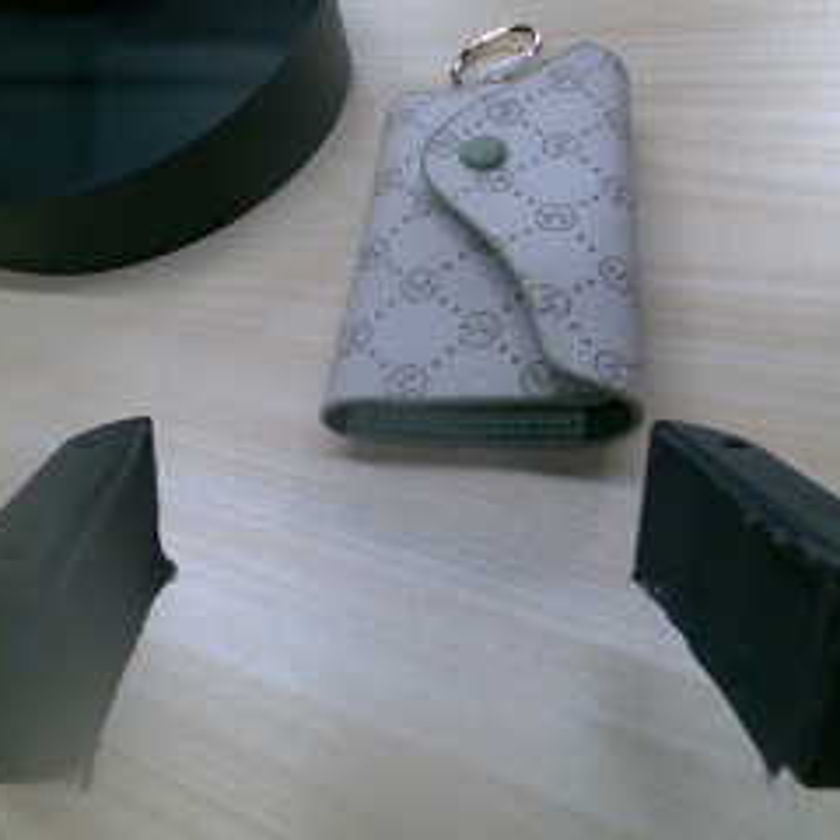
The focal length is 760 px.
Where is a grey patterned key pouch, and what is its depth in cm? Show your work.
Location: (488, 341)
Edges: (362, 245), (631, 245)
Span in the image = 631 - 362 = 269 px
Physical span ≈ 5.9 cm
Distance from the camera = focal length × physical span / span in the image = 760 × 5.9 / 269 = 16.7 cm
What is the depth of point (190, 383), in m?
0.195
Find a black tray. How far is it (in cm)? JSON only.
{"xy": [29, 134], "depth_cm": 27.8}
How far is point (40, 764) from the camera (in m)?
0.072
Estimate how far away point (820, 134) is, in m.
0.189
